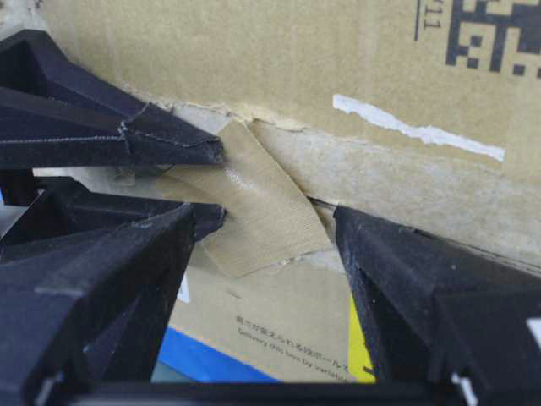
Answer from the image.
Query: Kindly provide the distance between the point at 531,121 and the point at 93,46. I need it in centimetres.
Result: 12.9 centimetres
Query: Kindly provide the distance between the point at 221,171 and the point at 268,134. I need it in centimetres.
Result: 2.2 centimetres
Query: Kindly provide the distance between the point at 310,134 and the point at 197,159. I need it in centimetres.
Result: 3.3 centimetres
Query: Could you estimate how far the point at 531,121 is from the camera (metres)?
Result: The depth is 0.111 metres.
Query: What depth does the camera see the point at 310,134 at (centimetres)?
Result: Close to 14.4 centimetres.
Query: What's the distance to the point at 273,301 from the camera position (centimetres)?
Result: It's about 18.2 centimetres away.
